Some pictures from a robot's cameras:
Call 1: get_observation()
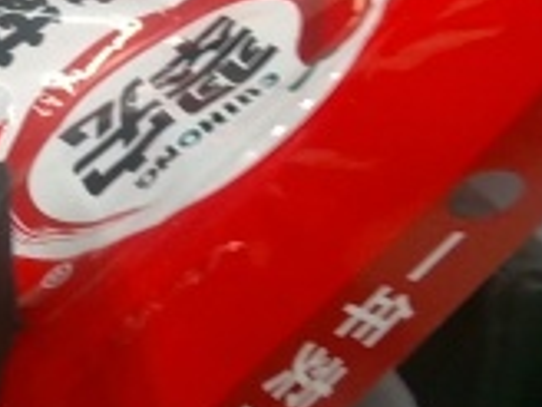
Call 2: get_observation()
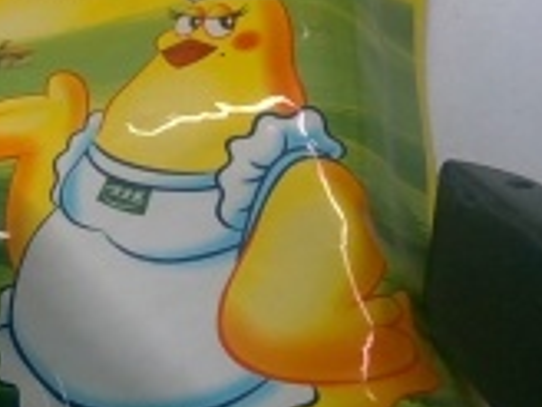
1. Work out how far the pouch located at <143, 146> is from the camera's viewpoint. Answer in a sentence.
The pouch located at <143, 146> is at a depth of 4.1 inches.
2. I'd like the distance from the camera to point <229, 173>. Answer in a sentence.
Seen from the camera, point <229, 173> lies at a depth of 3.9 inches.
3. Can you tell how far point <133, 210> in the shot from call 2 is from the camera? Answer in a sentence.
The photo places point <133, 210> in the shot from call 2 at a depth of 3.9 inches.
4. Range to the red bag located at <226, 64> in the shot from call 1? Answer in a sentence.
From the lens, the red bag located at <226, 64> in the shot from call 1 is about 4.9 inches away.
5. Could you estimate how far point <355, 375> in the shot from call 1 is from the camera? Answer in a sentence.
Point <355, 375> in the shot from call 1 has a depth from the camera of 2.7 inches.
